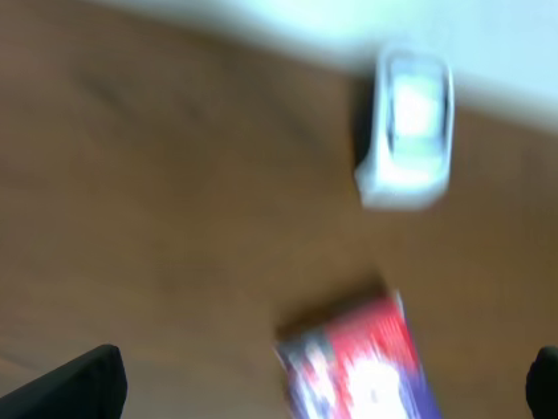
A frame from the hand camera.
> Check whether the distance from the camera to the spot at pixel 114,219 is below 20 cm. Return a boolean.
false
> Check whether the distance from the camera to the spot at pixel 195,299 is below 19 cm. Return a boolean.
false
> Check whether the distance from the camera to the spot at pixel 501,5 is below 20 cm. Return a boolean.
false
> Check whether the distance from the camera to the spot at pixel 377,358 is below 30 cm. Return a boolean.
false
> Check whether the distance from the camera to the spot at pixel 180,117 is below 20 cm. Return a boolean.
false
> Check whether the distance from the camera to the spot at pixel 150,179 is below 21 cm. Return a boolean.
false
